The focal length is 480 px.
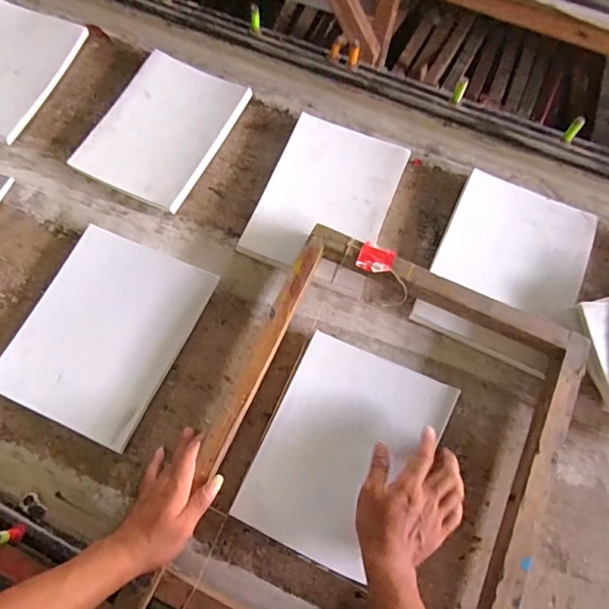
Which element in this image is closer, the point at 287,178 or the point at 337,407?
the point at 337,407

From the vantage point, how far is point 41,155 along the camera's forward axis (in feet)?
2.472

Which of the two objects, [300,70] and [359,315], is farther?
[300,70]

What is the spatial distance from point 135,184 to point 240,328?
28.6cm

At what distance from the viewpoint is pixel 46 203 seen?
0.727m

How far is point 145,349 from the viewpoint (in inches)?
25.75

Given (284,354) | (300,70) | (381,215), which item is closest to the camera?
(284,354)

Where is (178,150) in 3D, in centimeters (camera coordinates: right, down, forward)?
(-20.5, -24.9, 76.7)

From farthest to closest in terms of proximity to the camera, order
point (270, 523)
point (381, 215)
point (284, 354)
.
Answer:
point (381, 215) > point (284, 354) > point (270, 523)

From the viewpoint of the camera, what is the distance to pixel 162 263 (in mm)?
691

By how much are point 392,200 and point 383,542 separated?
0.479 meters

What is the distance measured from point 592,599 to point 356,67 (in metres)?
0.814

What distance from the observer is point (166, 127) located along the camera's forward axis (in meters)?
0.779

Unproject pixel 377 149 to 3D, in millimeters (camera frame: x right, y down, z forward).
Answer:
(117, -250, 777)

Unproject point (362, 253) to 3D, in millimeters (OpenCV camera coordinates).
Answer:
(81, -72, 671)

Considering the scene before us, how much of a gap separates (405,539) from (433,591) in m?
0.110

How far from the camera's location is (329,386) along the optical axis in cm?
64.3

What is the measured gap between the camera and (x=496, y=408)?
2.145 ft

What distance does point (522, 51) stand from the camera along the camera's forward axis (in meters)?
1.295

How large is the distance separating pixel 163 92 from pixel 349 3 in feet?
1.772

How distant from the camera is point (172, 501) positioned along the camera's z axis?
0.527 meters

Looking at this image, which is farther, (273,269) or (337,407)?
(273,269)

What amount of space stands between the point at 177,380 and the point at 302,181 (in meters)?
0.356
